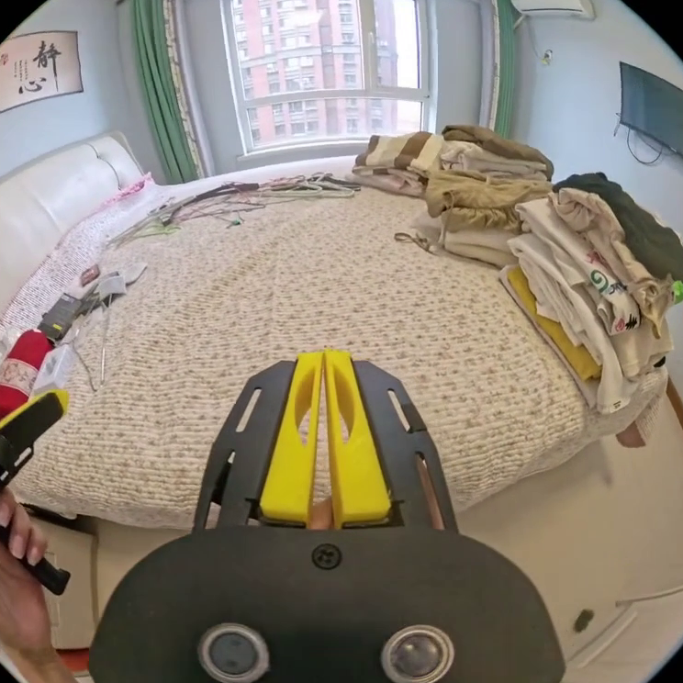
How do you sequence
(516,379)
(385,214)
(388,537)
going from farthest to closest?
(385,214) > (516,379) > (388,537)

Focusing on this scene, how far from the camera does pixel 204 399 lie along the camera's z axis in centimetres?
35.6

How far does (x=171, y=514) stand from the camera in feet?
0.92

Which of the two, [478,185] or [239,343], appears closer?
[239,343]

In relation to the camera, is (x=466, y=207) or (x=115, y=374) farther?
(x=466, y=207)

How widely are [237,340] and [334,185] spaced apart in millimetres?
862

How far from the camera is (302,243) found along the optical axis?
67.3cm

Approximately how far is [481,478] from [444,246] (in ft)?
1.81

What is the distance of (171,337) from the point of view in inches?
17.28

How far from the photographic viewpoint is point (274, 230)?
2.501 ft

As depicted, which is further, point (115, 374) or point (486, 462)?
point (115, 374)

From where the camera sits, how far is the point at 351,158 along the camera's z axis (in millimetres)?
1414

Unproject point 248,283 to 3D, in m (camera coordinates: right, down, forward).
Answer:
(-0.213, -0.136, 0.561)

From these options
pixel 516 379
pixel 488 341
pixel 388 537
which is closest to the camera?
pixel 388 537

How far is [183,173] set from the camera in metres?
1.81

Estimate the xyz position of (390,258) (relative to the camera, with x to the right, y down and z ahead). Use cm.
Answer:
(11.8, -19.9, 59.6)

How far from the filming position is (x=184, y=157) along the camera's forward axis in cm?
169.2

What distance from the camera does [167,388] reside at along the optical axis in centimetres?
36.6

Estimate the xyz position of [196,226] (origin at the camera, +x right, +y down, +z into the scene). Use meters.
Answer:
(-0.558, -0.460, 0.858)

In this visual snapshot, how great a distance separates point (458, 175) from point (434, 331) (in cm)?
48.1

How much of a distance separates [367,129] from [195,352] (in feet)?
9.58

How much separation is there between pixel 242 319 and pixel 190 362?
12.8cm

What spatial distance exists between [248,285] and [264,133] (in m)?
2.50
